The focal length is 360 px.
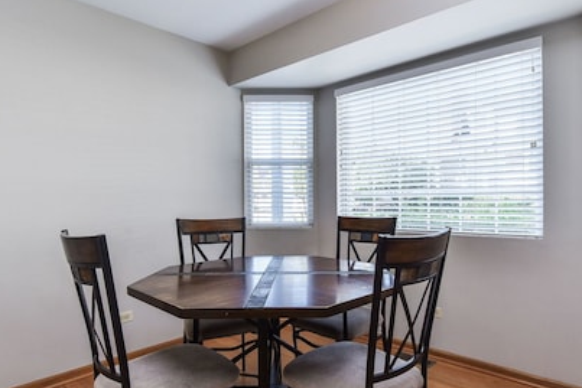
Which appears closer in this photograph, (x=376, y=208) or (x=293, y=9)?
(x=293, y=9)

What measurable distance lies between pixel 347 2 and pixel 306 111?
1215 millimetres

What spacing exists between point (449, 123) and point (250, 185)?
6.08ft

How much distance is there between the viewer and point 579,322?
2.04 meters

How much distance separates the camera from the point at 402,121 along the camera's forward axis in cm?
291

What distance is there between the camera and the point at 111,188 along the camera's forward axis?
2.71 meters

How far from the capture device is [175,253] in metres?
3.05

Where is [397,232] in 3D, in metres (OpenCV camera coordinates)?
(0.89, 0.32, 2.95)

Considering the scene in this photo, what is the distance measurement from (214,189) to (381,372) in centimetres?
227

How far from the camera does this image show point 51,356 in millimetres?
2424

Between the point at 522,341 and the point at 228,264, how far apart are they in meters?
1.94

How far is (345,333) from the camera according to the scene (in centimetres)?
202

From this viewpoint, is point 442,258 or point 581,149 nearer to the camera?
point 442,258

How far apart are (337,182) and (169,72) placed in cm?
170

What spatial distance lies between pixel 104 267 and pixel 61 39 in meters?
2.00

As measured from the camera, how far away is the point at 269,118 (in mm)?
3543

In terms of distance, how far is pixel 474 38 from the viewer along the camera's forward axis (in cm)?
236

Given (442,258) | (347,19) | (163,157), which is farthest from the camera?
(163,157)

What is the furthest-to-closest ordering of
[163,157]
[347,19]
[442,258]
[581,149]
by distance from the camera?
[163,157] → [347,19] → [581,149] → [442,258]

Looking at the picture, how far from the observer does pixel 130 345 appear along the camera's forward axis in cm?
279

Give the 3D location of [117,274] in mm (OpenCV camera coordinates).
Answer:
(-1254, 594, 2726)

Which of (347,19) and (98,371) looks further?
(347,19)

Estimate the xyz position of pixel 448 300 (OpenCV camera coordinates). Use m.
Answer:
(1.16, 0.79, 2.60)
